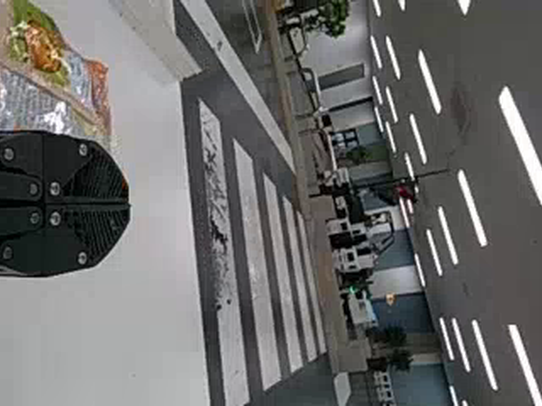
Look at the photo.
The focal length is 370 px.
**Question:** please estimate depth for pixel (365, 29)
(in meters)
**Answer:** roughly 11.262 m

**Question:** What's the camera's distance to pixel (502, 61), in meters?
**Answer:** roughly 3.987 m

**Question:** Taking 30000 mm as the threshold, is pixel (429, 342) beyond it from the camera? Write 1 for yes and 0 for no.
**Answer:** 0

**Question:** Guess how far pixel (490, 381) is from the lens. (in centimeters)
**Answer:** roughly 741.7 cm

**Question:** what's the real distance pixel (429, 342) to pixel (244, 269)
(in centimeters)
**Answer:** roughly 1266.4 cm

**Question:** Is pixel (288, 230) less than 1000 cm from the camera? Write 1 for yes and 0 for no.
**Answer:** 1

